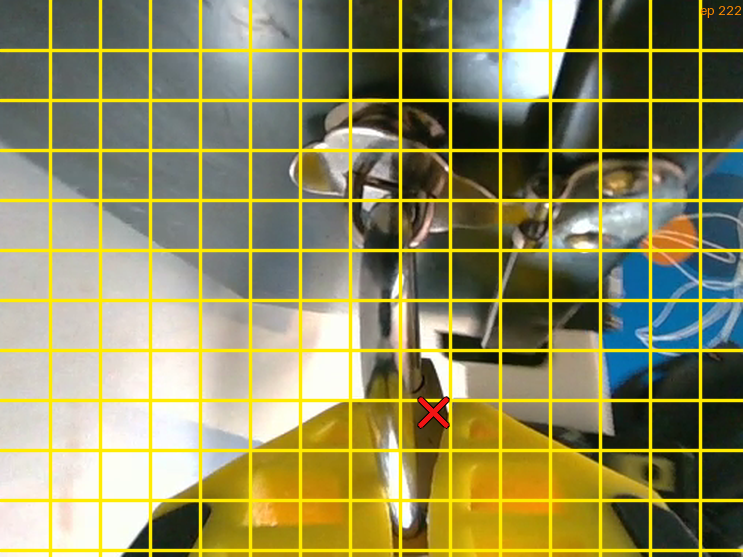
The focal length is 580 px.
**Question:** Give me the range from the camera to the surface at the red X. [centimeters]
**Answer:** 8.2 centimeters.

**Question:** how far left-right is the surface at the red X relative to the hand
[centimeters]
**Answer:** 0.3 centimeters right.

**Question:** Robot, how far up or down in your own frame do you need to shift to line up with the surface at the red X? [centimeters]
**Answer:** Move 1.2 centimeters up.

